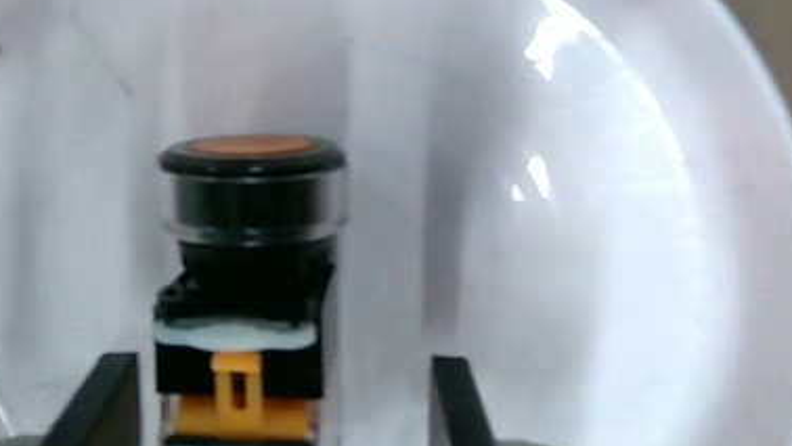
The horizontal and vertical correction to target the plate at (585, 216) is 58 mm right and 38 mm up.
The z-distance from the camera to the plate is 158 mm.
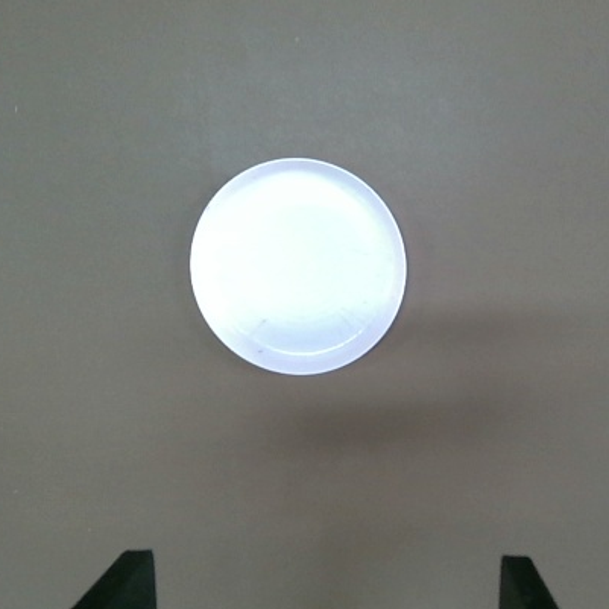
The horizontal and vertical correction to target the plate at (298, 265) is 50 mm left and 97 mm up.
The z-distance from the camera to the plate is 517 mm.
